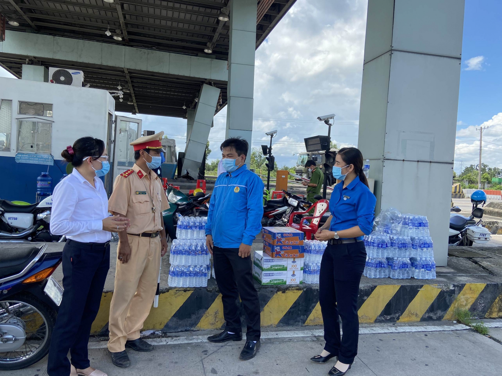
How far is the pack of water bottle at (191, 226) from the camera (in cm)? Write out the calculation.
Edges: (176, 227), (205, 227)
True size: about 32.9 cm
Apparent size = 205 - 176 = 29 px
Focal length: about 340 px
Depth = focal length * true size / apparent size = 340 * 32.9 / 29 = 385.7 cm
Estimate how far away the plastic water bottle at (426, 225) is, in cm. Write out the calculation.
Edges: (425, 216), (426, 236)
True size: about 26.9 cm
Apparent size = sqrt((426 - 425)^2 + (236 - 216)^2) = 20 px
Depth = focal length * true size / apparent size = 340 * 26.9 / 20 = 457.3 cm
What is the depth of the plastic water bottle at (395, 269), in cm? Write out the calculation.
Edges: (395, 257), (395, 278)
True size: about 27.1 cm
Apparent size = 278 - 257 = 21 px
Depth = focal length * true size / apparent size = 340 * 27.1 / 21 = 438.8 cm
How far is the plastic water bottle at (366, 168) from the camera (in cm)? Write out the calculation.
Edges: (368, 159), (366, 177)
True size: about 28.9 cm
Apparent size = sqrt((368 - 366)^2 + (177 - 159)^2) = 18 px
Depth = focal length * true size / apparent size = 340 * 28.9 / 18 = 545.9 cm
